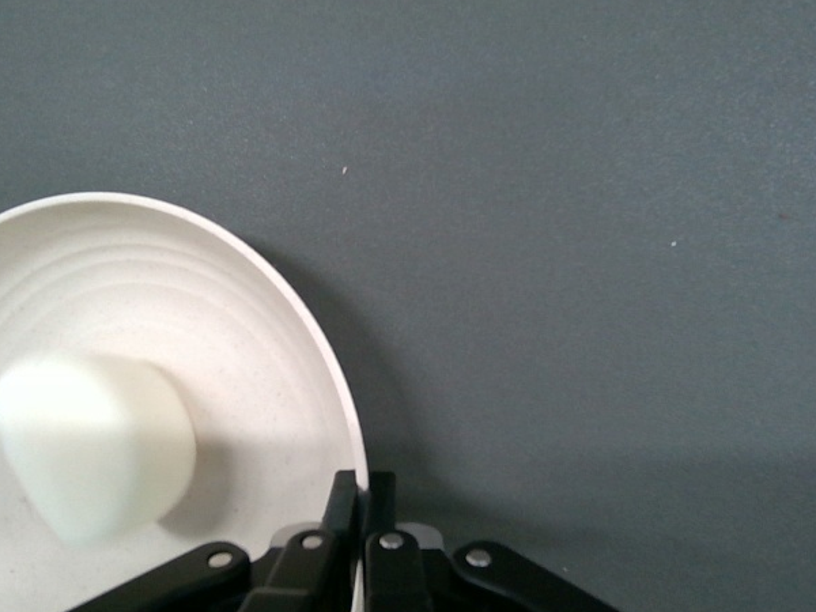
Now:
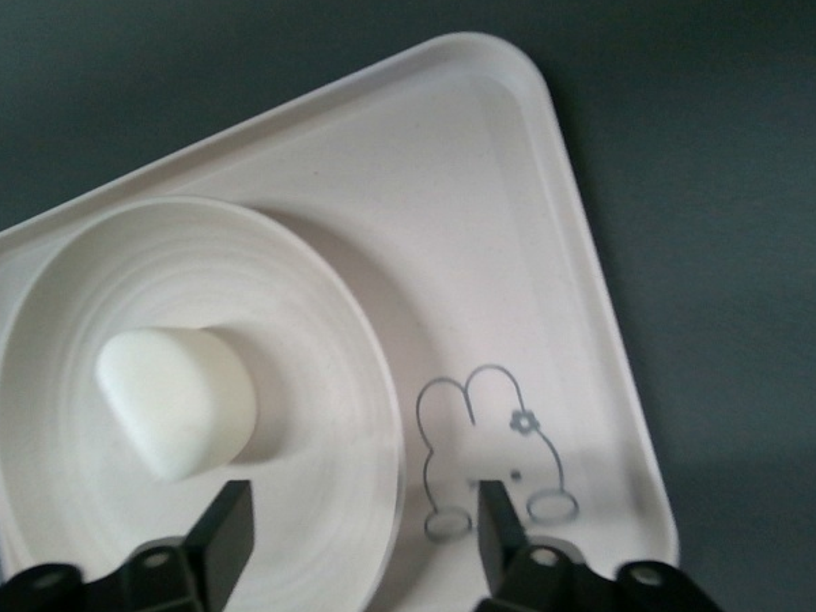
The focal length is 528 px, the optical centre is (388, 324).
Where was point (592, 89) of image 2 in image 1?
out of view
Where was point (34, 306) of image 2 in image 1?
out of view
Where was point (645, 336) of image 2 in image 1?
out of view
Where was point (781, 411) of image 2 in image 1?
out of view
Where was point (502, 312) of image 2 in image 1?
out of view
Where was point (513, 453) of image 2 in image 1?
out of view
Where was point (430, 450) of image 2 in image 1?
out of view
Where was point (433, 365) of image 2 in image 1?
out of view
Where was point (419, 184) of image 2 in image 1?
out of view
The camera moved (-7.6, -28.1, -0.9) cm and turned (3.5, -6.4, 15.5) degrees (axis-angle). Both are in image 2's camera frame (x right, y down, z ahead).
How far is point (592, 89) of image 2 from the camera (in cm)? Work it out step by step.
Match in image 1: out of view, so can't triangulate
Estimated depth ≈ 19.0 cm
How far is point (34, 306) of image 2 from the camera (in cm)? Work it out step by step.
Match in image 1: out of view, so can't triangulate
Estimated depth ≈ 23.8 cm
